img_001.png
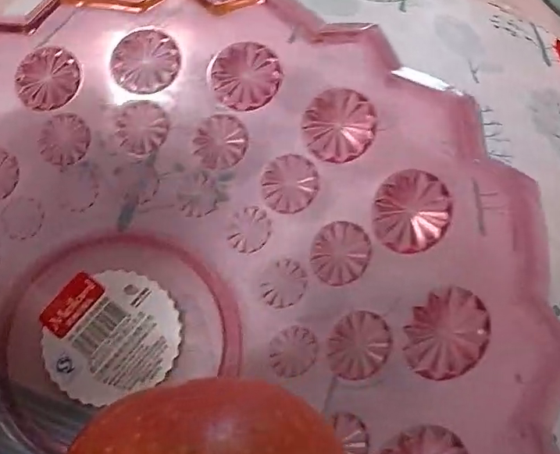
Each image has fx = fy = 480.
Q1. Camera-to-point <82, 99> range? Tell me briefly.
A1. The camera is 19.2 cm from point <82, 99>.

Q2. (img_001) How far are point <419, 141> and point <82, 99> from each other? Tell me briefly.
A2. Estimated: 13.7 cm.

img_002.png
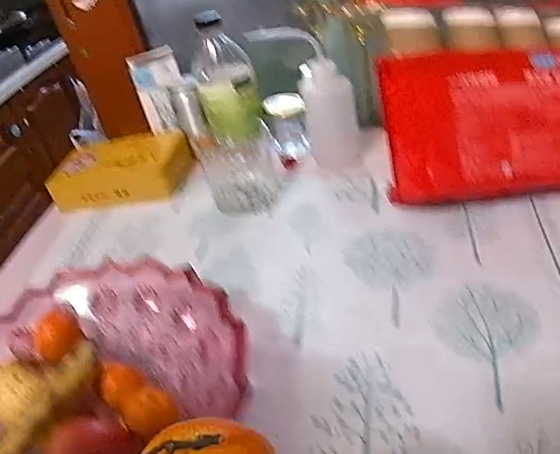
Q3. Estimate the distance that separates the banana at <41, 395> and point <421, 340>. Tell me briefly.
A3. Straight line: 29.5 cm.

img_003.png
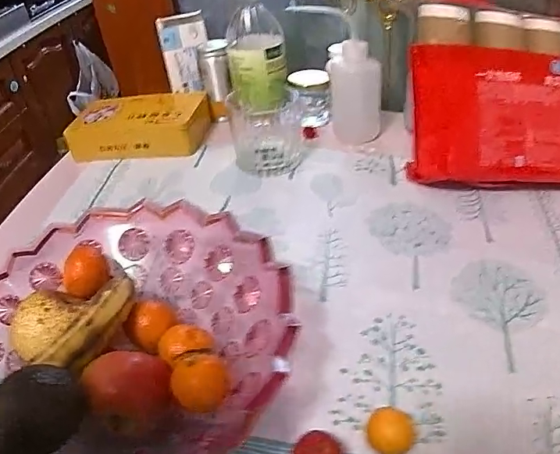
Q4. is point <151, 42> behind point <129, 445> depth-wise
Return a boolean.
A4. true

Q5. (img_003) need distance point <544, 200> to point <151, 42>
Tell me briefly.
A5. ~59.6 cm

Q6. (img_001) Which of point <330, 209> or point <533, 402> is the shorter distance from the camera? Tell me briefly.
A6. Point <533, 402>, it seems.

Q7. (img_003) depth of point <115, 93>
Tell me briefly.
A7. I'd estimate 192.7 cm.

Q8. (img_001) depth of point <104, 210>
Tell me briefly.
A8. 19.5 cm.

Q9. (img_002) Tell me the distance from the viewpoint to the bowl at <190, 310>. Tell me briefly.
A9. Around 36.3 cm.

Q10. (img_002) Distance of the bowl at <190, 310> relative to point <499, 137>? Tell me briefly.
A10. It's about 35.3 cm.

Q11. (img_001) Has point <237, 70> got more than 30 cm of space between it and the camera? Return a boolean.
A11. false

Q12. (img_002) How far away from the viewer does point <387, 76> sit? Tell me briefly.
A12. 45.5 cm from the camera.

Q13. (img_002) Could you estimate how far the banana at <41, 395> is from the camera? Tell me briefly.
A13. Approximately 28.6 cm.

